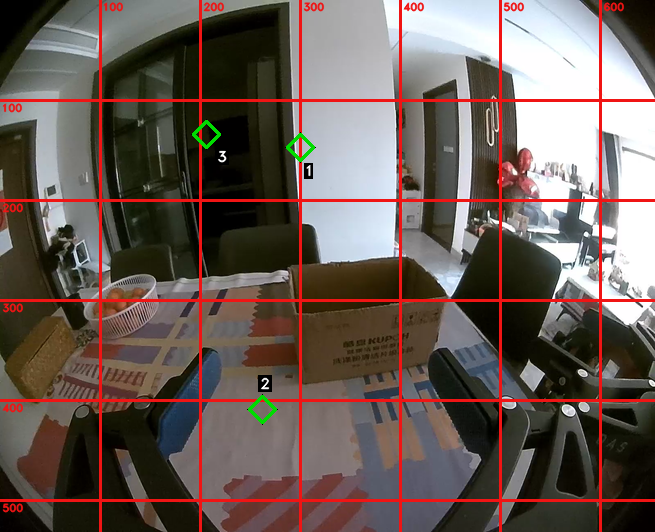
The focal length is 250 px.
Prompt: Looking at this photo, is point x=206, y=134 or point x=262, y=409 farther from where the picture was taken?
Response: Point x=206, y=134

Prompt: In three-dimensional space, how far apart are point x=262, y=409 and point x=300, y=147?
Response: 1.344 m

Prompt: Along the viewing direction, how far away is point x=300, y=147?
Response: 1.299 m

